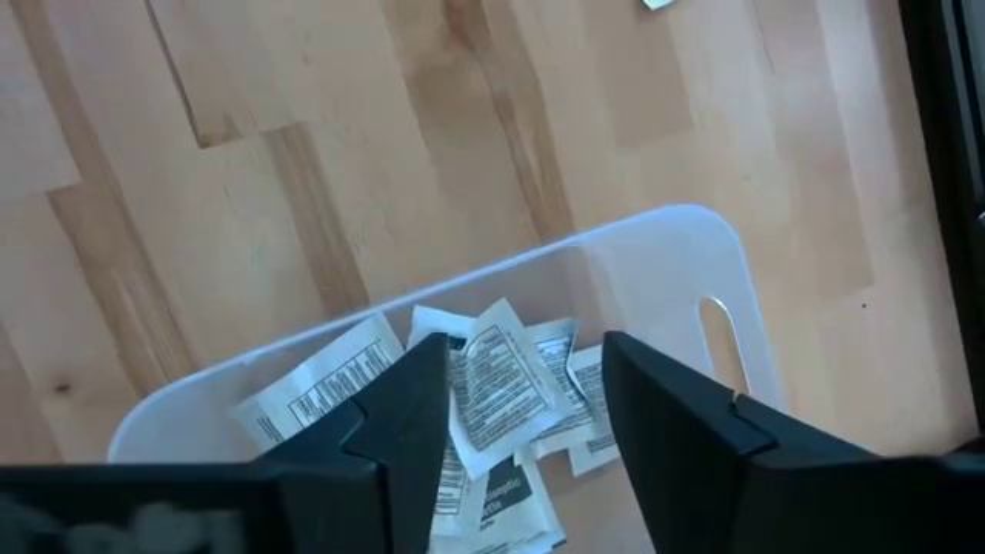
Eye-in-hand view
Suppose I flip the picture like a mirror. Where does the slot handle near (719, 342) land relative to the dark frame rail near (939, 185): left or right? right
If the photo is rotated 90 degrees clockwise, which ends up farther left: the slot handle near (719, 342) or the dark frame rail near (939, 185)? the slot handle
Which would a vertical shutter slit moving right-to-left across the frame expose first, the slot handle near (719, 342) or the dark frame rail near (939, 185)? the dark frame rail
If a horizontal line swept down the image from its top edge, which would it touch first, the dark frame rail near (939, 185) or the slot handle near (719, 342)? the dark frame rail
